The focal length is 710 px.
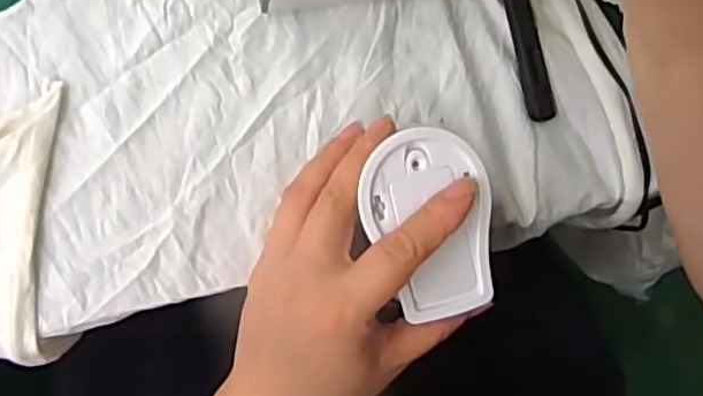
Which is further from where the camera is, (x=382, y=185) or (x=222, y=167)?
(x=222, y=167)

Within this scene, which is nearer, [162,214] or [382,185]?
[382,185]

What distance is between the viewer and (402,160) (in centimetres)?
33.0

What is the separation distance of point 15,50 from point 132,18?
0.059 metres

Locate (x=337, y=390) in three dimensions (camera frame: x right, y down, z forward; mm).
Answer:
(-6, 87, 322)

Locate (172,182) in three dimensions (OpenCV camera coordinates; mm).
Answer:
(-92, -8, 365)

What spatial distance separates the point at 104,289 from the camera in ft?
1.171

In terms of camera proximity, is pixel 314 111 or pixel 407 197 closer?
pixel 407 197

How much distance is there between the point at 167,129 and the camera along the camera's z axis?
0.365 m

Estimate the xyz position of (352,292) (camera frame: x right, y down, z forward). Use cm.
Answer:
(0.1, 4.1, 31.2)

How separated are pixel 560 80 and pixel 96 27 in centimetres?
24.7

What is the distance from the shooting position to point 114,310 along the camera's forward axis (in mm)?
357

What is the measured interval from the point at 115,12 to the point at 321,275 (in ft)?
0.566

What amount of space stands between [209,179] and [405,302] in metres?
0.119

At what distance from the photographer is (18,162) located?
1.134ft

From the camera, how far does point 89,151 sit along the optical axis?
1.177 ft

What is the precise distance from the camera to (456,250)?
338 millimetres

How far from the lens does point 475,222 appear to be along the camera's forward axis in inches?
13.28

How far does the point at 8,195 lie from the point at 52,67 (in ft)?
0.221

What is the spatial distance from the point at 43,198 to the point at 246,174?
10.0cm

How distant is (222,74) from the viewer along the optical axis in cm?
37.0
